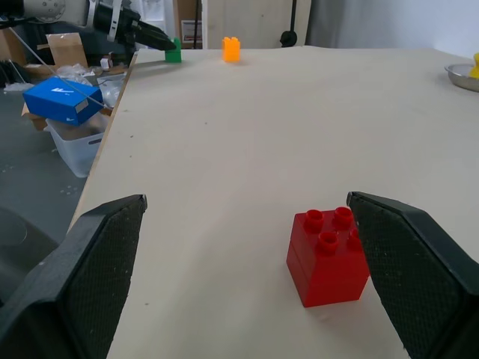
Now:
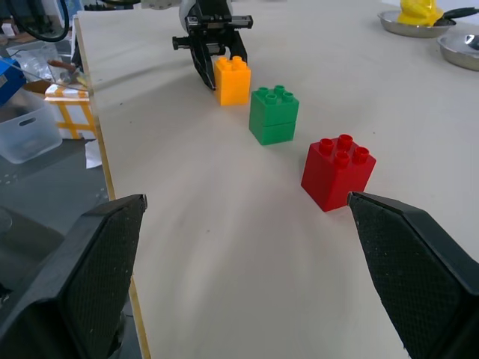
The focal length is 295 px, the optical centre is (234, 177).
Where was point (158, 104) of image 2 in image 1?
[168, 141]
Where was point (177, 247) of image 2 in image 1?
hidden
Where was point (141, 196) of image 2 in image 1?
on the gripper
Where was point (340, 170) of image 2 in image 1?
[321, 258]
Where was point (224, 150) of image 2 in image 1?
[213, 202]
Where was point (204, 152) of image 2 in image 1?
[191, 201]
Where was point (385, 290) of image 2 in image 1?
on the gripper
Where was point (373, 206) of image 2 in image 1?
on the gripper
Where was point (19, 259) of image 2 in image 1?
[20, 275]
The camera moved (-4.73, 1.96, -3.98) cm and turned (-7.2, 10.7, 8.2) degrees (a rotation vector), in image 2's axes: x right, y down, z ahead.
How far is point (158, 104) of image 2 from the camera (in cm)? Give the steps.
Same point in image 1: (168, 141)
Lens distortion: small
With the camera's turn undone = (168, 141) rotated by (7.2, -10.7, -8.2) degrees = (97, 114)
Disparity in x = 97 - 158 = -61 px
Pixels from centre = 97 - 234 = -137 px
Depth = (focal length · move right - pixels from centre · move ahead) / disparity = (295 · (-4.73) - (-137) · (-3.98)) / (-61) = (-1395.35 - 545.26) / (-61) = -1940.61 / (-61) = 31.8 cm
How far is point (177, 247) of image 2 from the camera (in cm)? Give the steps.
Same point in image 1: hidden, so can't triangulate
Depth ≈ 18.0 cm
